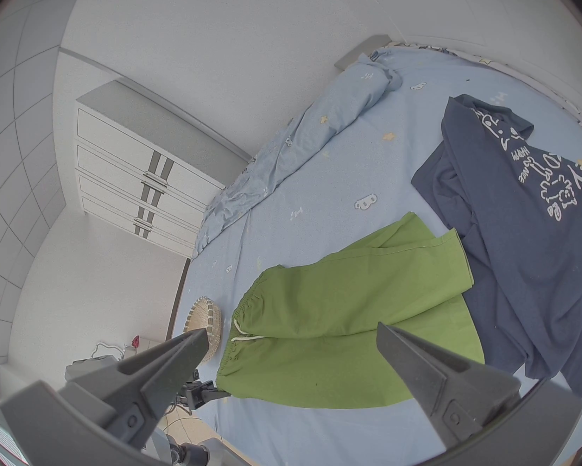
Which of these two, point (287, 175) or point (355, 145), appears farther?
point (287, 175)

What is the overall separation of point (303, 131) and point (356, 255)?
0.564 metres

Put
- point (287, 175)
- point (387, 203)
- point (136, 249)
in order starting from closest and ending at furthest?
point (387, 203) < point (287, 175) < point (136, 249)

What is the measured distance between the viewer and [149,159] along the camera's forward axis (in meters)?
1.166

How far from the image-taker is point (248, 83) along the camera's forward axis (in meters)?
1.209

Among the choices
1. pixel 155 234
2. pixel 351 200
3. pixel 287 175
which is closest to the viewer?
pixel 351 200

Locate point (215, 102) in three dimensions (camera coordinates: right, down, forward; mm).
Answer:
(-648, -1139, 1317)

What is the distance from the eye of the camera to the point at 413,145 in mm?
336

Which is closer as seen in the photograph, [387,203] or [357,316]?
[357,316]

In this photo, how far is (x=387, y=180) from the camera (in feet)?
1.163

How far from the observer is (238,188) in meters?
1.005

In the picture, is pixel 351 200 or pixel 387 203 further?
pixel 351 200

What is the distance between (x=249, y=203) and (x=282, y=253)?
1.371 ft

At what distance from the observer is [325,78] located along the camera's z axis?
1171 millimetres

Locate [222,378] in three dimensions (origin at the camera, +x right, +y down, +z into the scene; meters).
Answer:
(-0.160, 0.337, 0.333)

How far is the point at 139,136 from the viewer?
100.5 cm

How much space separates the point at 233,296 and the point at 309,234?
363mm

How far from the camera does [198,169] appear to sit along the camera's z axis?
1.302 metres

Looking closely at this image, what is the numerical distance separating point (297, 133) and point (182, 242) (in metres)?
2.033

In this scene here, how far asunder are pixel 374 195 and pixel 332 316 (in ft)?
0.847

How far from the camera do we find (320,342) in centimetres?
29.5

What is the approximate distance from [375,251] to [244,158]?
1.773 meters

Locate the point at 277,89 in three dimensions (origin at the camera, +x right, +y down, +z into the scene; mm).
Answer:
(-101, -1165, 1253)
